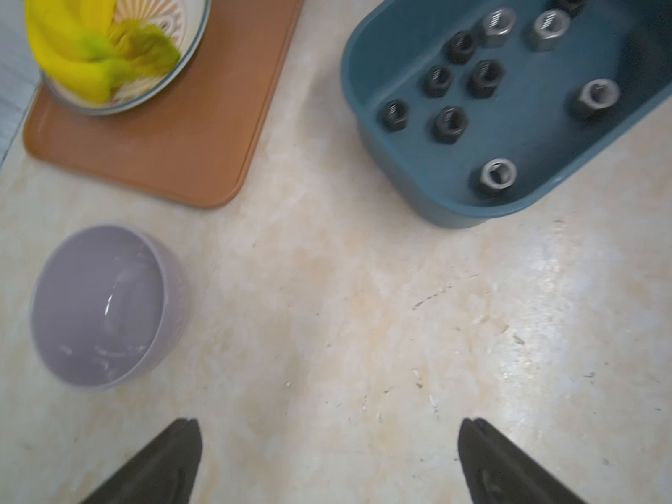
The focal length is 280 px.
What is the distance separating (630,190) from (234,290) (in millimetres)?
322

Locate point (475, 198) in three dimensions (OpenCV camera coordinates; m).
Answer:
(0.112, -0.040, 0.239)

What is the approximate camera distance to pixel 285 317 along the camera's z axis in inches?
9.23

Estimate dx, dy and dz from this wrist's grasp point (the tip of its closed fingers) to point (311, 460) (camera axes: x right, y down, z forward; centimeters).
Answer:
(-1.4, 9.6, 11.8)

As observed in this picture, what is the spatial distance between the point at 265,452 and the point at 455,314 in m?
0.181

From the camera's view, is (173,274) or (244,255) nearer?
(173,274)

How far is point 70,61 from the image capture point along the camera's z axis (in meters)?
0.235

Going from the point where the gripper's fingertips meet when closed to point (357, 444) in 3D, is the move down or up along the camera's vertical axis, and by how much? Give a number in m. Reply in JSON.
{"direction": "down", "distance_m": 0.082}

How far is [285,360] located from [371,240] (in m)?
0.118

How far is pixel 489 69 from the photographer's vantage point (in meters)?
0.249

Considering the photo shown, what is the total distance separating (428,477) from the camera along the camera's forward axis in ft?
0.661

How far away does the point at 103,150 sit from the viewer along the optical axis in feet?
0.927

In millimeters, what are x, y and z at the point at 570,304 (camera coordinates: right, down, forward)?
(172, 37, 217)

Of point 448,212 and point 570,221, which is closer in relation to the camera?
point 448,212

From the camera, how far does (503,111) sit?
25.3 cm

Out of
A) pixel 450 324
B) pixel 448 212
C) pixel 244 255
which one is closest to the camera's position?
pixel 448 212

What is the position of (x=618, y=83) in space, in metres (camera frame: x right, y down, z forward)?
(0.224, -0.126, 0.247)

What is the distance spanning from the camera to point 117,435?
22.8 cm

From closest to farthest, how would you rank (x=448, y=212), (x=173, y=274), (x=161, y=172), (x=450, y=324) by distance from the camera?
(x=448, y=212)
(x=173, y=274)
(x=450, y=324)
(x=161, y=172)

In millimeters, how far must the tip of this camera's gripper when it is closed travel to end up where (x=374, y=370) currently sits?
136

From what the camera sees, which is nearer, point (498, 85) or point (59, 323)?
point (59, 323)

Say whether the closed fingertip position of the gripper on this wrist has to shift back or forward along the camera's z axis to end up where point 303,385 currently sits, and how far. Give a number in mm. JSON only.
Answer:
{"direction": "forward", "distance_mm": 130}

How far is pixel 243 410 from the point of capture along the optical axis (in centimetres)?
22.2

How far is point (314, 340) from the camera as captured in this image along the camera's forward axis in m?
0.228

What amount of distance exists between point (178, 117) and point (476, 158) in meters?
0.282

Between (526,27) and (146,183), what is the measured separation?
14.63 inches

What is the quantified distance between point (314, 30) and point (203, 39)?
4.59 inches
